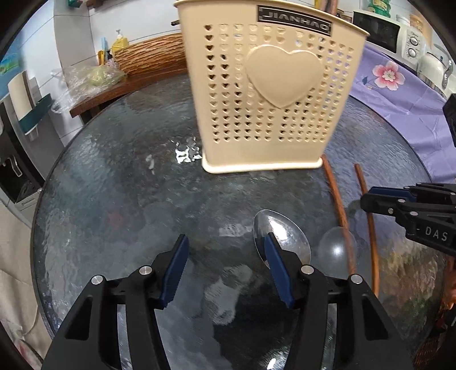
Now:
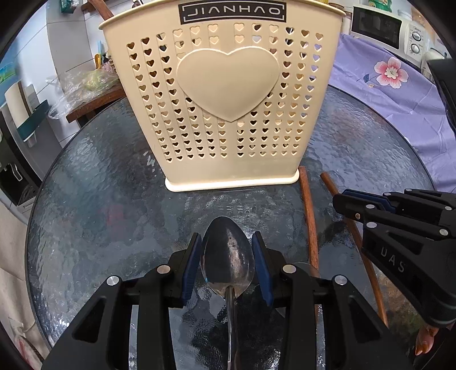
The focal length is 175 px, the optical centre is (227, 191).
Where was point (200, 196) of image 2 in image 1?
[238, 178]
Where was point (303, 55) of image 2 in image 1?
[339, 62]
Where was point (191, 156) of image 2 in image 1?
[237, 137]
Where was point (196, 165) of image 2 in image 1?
[240, 147]
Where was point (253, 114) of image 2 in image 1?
[297, 104]
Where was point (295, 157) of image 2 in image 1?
[322, 144]
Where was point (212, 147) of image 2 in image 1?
[259, 130]
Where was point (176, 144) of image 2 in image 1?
[227, 124]
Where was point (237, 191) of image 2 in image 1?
[270, 173]
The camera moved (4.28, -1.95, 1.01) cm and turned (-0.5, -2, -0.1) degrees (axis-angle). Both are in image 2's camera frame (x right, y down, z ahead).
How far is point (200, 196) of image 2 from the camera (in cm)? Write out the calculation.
Same point in image 1: (238, 178)
Lens distortion: small
Corrected for the turn = (238, 178) rotated by (0.5, 2, 0.1) degrees = (244, 176)
Parallax in x = 244 - 200 = 44 px
Pixels from centre = 244 - 227 = 17 px
Depth = (focal length * move right - pixels from centre * move ahead) / parallax = (175 * 4.28 - 17 * 1.01) / 44 = (749 - 17.17) / 44 = 731.83 / 44 = 16.6 cm
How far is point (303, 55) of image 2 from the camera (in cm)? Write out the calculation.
Same point in image 1: (339, 62)
Lens distortion: too large to triangulate
Depth ≈ 6.9 cm
